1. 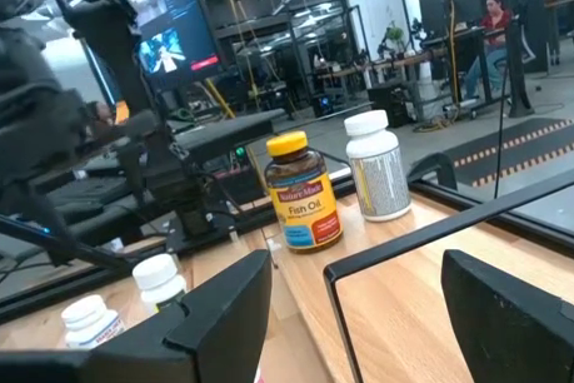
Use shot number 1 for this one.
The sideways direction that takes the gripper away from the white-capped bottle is right.
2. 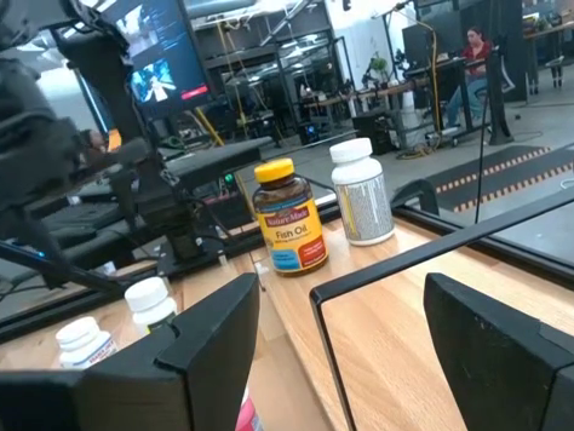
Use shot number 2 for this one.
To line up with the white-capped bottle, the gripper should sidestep left.
